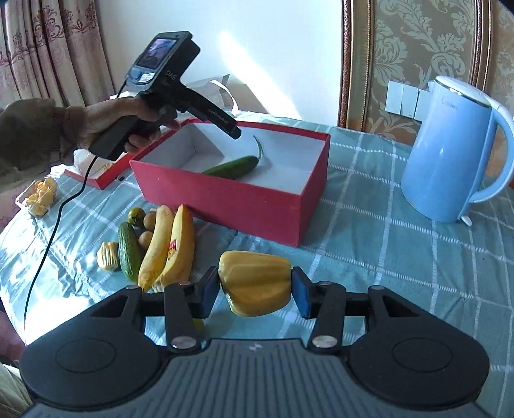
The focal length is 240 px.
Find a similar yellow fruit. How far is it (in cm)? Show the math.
Pixel: (256, 282)
Edge pixels: (254, 252), (254, 316)
Apparent span = 316 - 252 = 64 px
Physical span ≈ 3.7 cm
Distance = focal length * physical span / apparent span = 240 * 3.7 / 64 = 13.9 cm
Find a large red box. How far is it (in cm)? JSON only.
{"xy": [272, 204], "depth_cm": 29.5}
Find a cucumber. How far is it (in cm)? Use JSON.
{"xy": [131, 254], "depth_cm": 31.1}
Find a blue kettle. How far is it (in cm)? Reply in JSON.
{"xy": [447, 164], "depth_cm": 28.2}
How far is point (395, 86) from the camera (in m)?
0.484
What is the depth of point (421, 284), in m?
0.264
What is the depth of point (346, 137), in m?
0.553
